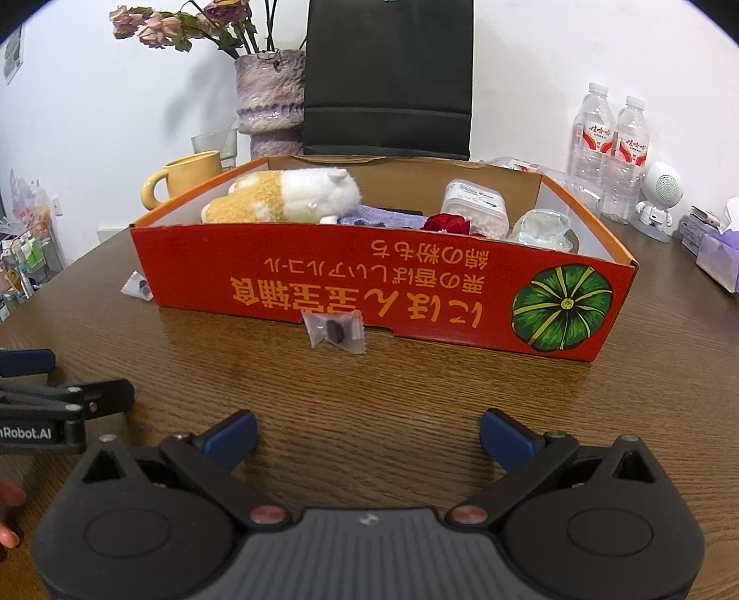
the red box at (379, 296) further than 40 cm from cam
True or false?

False.

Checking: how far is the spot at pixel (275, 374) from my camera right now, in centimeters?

Approx. 18.5 cm.

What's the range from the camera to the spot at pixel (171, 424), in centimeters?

Approx. 15.4 cm.

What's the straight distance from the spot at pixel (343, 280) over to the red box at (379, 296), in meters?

Approx. 0.022 m.

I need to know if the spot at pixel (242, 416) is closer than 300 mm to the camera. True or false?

True.

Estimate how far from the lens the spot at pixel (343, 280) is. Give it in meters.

Approx. 0.187 m.

